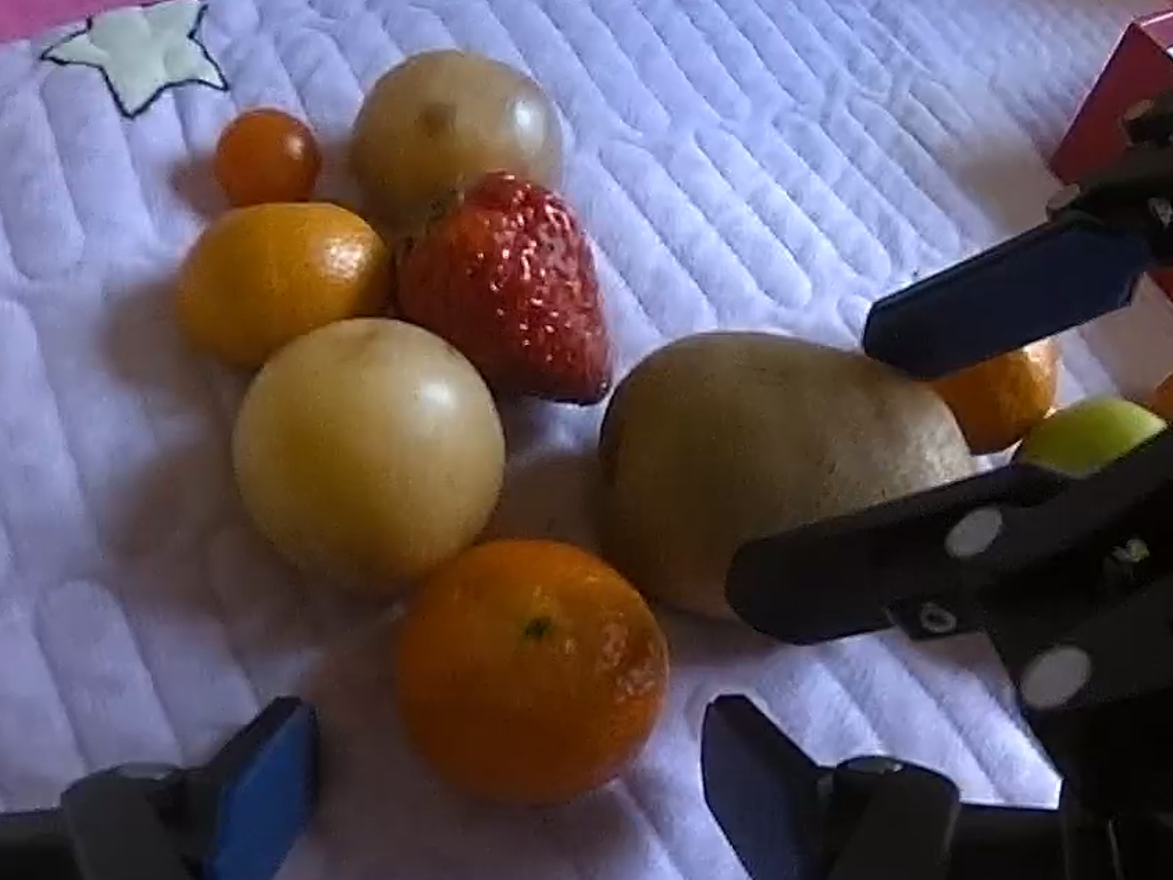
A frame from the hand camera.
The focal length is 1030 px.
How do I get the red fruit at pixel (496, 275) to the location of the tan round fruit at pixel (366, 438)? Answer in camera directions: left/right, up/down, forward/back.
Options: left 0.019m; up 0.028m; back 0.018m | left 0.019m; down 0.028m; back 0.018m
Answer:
left 0.019m; down 0.028m; back 0.018m
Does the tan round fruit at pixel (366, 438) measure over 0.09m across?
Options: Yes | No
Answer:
No
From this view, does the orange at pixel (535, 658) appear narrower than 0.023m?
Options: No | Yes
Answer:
No
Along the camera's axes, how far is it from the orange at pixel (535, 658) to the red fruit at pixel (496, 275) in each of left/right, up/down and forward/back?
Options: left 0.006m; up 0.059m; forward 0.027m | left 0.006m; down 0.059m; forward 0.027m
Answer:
left 0.006m; up 0.059m; forward 0.027m
